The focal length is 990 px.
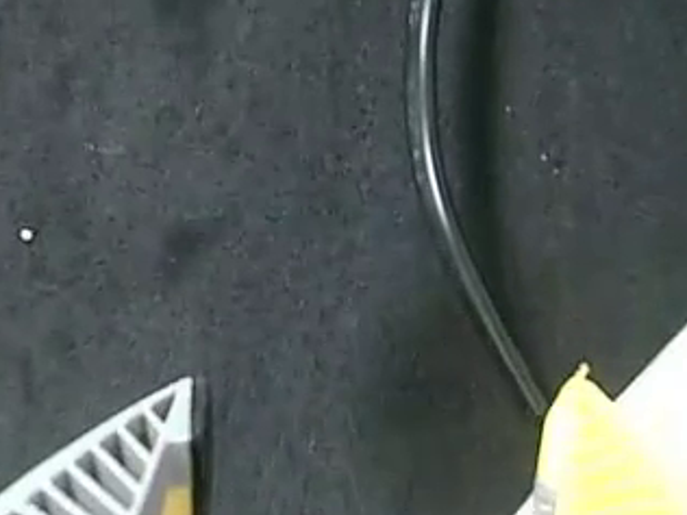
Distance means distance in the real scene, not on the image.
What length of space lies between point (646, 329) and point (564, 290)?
0.013m

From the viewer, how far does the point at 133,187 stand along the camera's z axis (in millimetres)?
170

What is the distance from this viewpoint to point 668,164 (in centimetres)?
15.7

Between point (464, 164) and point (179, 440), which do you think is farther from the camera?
point (464, 164)

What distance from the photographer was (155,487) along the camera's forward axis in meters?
0.106

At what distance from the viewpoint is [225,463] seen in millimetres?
162

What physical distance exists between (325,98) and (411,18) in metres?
0.019

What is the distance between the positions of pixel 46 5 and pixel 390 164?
0.071 metres

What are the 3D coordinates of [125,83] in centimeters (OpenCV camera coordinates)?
(-3.9, -3.1, 17.3)

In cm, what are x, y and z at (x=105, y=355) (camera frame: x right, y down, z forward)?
(-4.1, 1.7, 16.7)

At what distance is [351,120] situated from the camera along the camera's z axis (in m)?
0.166

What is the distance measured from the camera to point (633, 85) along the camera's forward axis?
0.524 feet

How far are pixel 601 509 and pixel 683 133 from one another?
0.245 ft

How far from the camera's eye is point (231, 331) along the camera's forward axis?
164 mm

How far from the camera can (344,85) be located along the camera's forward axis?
0.167 metres

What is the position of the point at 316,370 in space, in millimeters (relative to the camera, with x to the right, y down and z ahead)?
(-4, 18, 162)

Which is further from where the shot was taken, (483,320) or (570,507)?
(483,320)

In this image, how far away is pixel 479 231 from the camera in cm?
16.1

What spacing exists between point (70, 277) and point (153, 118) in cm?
3.1

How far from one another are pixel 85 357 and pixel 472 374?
0.065 m

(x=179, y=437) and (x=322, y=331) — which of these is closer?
(x=179, y=437)
